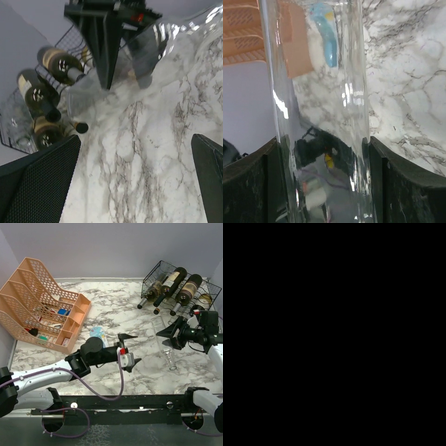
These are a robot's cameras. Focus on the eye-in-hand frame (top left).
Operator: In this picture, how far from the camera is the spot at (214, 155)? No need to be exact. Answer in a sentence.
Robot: Seen from the camera, the spot at (214, 155) lies at a depth of 0.10 metres.
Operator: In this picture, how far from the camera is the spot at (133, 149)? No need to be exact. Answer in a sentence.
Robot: Seen from the camera, the spot at (133, 149) lies at a depth of 0.44 metres.
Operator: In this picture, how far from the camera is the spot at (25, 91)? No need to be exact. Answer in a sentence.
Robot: Seen from the camera, the spot at (25, 91) lies at a depth of 0.50 metres.
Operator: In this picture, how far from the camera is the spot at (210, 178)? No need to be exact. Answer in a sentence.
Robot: Seen from the camera, the spot at (210, 178) lies at a depth of 0.10 metres.
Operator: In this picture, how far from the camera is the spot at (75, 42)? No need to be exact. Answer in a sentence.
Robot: Seen from the camera, the spot at (75, 42) lies at a depth of 0.83 metres.
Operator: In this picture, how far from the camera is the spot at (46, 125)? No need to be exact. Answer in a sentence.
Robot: Seen from the camera, the spot at (46, 125) lies at a depth of 0.58 metres.
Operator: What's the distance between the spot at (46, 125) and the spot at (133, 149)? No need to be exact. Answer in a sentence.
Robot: The distance separating the spot at (46, 125) and the spot at (133, 149) is roughly 0.27 metres.
